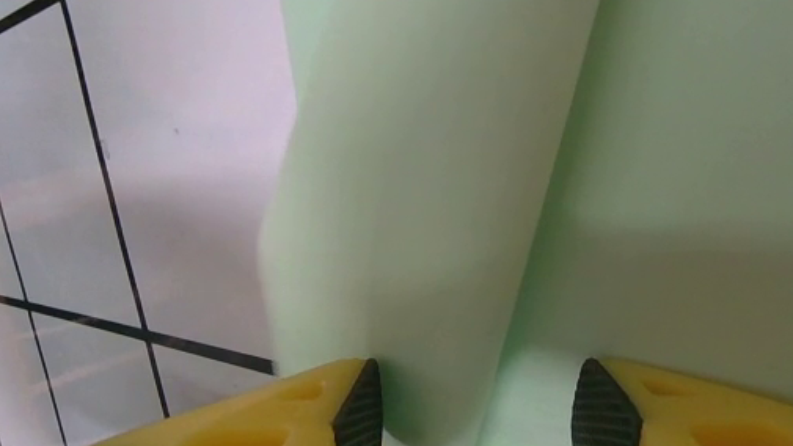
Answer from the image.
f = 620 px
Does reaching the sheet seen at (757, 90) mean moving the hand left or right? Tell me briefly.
Going by the photo, right.
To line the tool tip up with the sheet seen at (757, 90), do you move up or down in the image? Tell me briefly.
Up, in the image.
